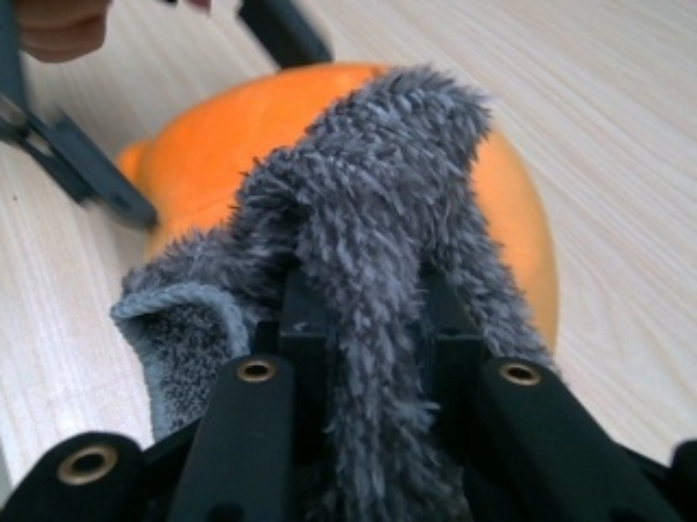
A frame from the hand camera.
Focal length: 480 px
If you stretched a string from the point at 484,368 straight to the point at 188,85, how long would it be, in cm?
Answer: Just about 27.3cm.
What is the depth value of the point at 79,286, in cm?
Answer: Its depth is about 19.9cm.
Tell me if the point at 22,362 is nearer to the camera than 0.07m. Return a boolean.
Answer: false
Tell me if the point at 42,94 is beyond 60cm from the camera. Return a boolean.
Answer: false
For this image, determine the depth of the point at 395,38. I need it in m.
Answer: Maybe 0.342m.
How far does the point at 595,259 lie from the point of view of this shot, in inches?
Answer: Estimated at 9.7in.
